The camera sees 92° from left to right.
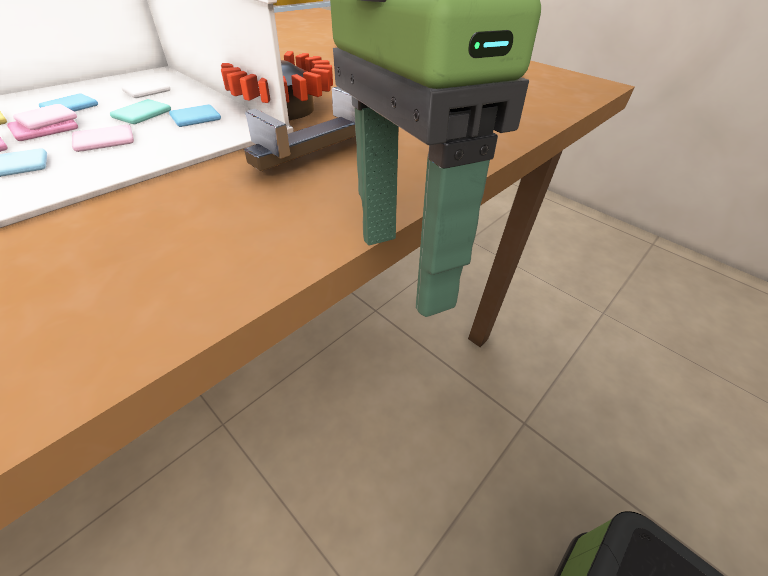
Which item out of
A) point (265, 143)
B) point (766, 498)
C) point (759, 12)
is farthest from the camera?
point (759, 12)

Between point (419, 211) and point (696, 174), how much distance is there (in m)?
1.76

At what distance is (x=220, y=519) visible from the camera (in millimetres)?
870

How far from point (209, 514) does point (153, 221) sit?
0.82m

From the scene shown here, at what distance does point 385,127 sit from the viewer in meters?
0.24

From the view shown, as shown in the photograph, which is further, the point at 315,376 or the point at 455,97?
the point at 315,376

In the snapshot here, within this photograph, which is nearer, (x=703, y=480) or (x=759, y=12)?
(x=703, y=480)

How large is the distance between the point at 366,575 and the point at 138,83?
3.342ft

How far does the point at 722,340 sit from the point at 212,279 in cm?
169.3

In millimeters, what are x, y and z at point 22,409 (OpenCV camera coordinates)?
(-210, 71, 217)

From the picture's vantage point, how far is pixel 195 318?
27.0 centimetres

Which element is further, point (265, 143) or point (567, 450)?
point (567, 450)

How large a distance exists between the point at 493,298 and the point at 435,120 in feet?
3.30

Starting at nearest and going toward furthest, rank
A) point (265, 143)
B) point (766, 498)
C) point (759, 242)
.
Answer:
point (265, 143)
point (766, 498)
point (759, 242)

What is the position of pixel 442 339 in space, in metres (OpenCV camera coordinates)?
(0.199, 0.175, 1.270)

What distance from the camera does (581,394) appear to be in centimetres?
114.4

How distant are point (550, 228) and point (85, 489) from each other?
190.0 centimetres

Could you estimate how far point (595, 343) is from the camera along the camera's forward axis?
4.221 ft

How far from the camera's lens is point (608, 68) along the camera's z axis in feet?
5.17

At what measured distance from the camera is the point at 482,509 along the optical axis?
2.980ft

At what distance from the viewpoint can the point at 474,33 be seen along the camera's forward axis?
0.13 m

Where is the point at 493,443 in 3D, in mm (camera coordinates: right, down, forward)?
(301, 427, 1024)

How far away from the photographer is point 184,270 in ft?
1.00
